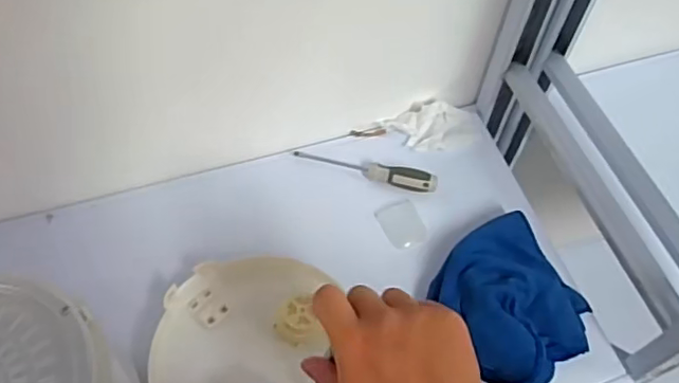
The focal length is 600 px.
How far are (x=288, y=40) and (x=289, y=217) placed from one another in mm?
232

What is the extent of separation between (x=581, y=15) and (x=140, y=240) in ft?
1.946

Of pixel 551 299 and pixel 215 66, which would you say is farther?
pixel 215 66

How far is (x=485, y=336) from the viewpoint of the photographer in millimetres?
624

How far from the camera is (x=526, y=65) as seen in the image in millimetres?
781

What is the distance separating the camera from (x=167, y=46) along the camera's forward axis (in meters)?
0.773

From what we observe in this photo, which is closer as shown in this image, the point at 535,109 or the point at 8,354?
the point at 8,354

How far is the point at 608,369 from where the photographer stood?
0.687 metres

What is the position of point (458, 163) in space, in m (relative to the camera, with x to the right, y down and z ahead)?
(0.161, -0.039, 0.805)

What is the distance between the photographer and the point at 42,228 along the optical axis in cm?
76.1

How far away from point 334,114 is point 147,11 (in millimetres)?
275

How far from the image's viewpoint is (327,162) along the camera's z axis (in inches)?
31.30

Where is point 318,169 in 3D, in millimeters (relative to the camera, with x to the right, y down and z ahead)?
(-26, -30, 787)

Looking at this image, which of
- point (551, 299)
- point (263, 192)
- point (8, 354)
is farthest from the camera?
point (263, 192)

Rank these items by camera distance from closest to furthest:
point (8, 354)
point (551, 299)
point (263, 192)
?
point (8, 354), point (551, 299), point (263, 192)

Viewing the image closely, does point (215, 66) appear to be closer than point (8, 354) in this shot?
No

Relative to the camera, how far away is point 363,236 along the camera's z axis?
76.1 centimetres

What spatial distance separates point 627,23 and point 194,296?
0.571m

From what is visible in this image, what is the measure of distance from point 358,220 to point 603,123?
0.331 meters

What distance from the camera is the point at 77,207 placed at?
76.3cm

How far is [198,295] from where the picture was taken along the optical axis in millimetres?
663

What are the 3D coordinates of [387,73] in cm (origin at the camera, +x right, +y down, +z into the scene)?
(6.6, -16.2, 80.9)

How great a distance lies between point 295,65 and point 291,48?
24 millimetres
